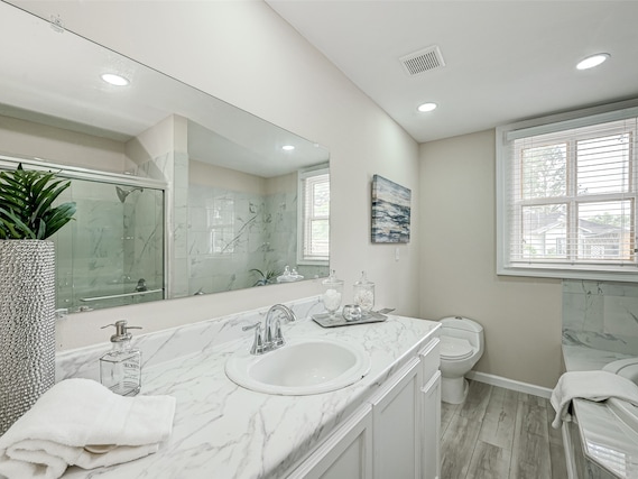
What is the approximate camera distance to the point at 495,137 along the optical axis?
105 inches

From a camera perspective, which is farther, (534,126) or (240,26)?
(534,126)

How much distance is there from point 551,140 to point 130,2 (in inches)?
115

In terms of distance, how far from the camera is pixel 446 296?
2.92m

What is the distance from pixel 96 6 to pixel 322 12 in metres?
0.96

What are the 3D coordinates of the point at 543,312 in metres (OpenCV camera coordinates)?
(1.89, 0.62, 2.43)

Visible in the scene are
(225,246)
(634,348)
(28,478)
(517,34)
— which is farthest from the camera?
(634,348)

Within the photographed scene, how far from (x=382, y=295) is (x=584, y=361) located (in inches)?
57.8

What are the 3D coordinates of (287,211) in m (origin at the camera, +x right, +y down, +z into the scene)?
(-0.15, -0.14, 1.47)

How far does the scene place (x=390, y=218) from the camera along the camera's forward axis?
7.73 ft

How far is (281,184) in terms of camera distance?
1455mm

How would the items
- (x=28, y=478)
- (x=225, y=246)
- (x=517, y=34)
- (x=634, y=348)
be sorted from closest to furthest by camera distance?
(x=28, y=478) → (x=225, y=246) → (x=517, y=34) → (x=634, y=348)

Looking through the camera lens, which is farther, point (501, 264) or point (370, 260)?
point (501, 264)

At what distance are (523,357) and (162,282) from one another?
2.91 meters

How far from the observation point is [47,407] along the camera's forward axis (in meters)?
0.55

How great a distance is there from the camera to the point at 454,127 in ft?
8.76

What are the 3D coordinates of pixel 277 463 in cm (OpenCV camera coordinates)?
(-8, 42, 55)

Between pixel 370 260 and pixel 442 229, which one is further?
pixel 442 229

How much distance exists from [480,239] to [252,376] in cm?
251

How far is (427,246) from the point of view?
3028mm

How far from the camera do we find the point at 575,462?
146 centimetres

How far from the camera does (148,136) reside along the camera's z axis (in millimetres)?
977

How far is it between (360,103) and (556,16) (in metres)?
1.10
